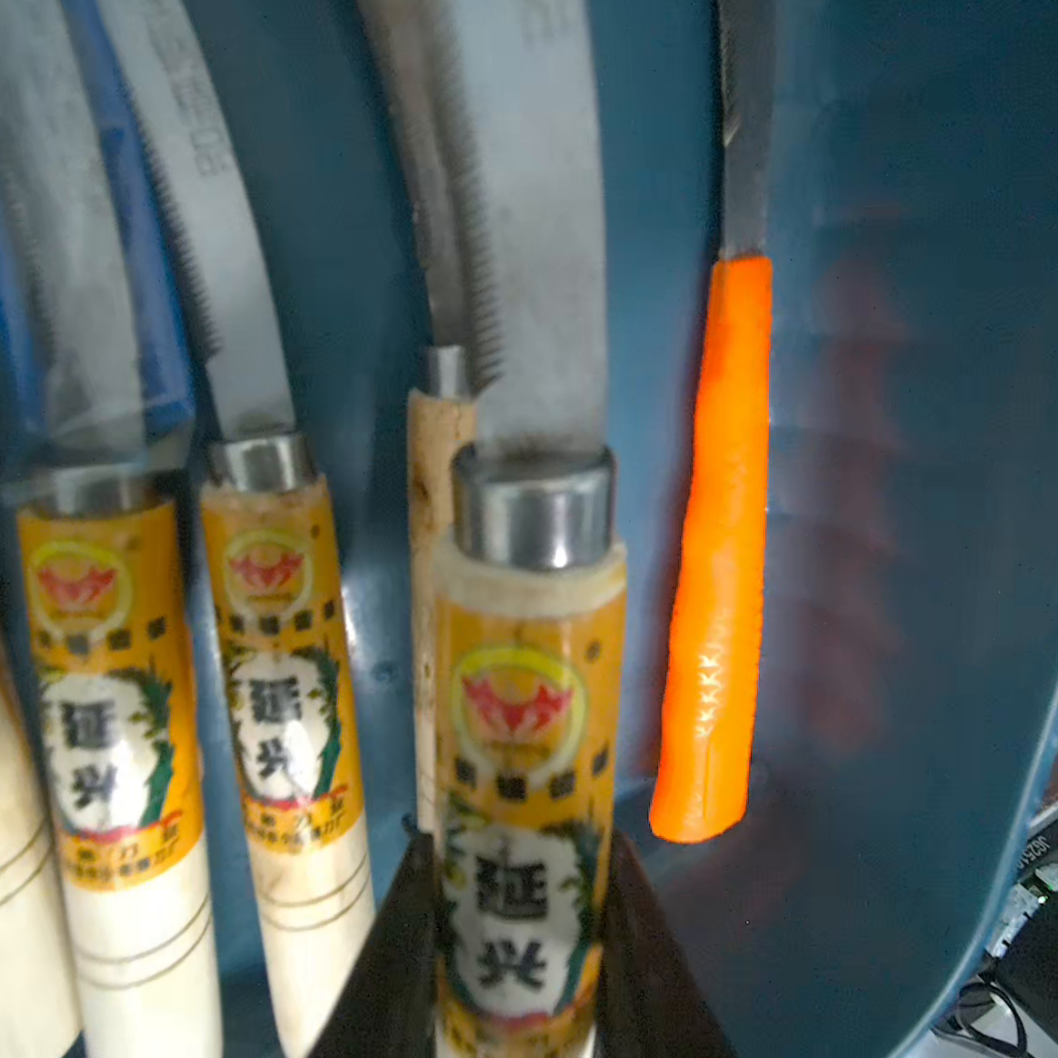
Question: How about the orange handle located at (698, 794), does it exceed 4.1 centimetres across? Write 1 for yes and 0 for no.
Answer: 0

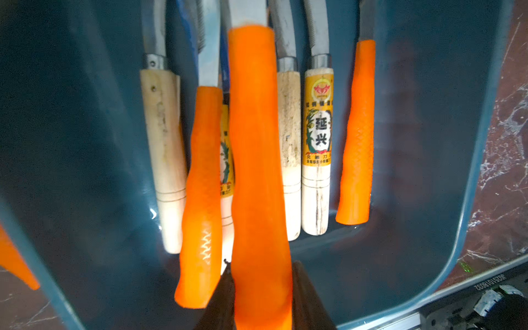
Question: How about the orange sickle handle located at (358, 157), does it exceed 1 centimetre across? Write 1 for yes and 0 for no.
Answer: 1

